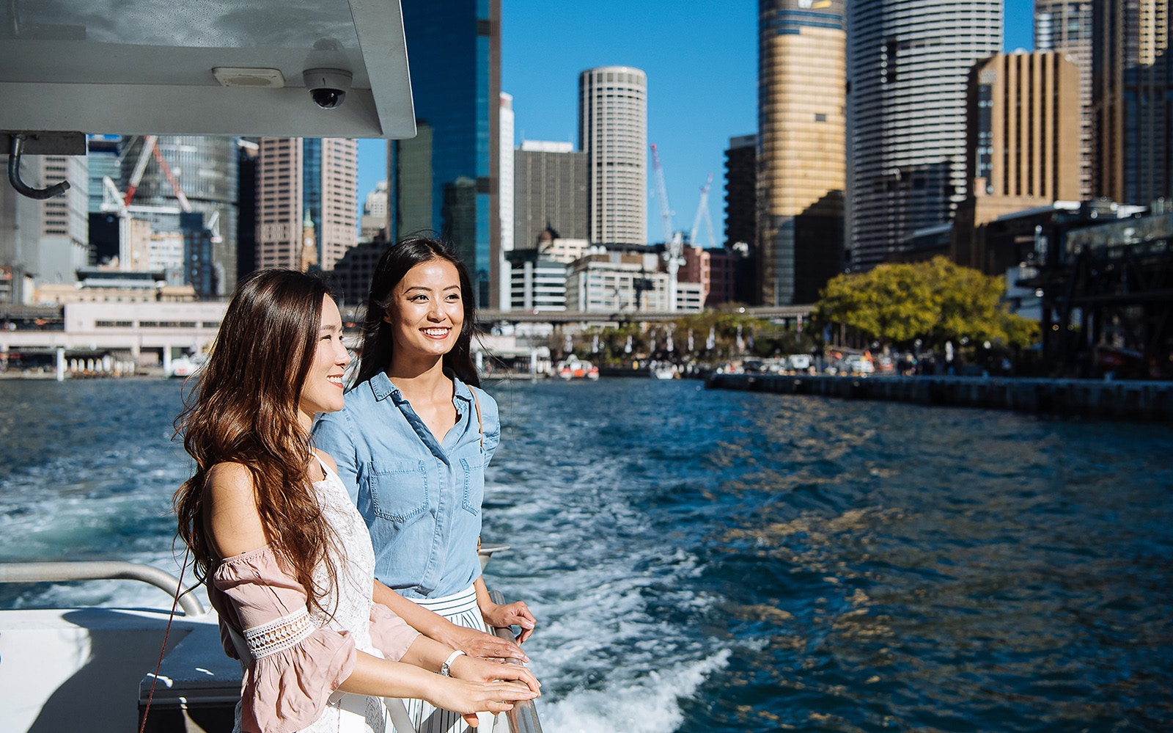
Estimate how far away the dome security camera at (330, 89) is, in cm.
332.8
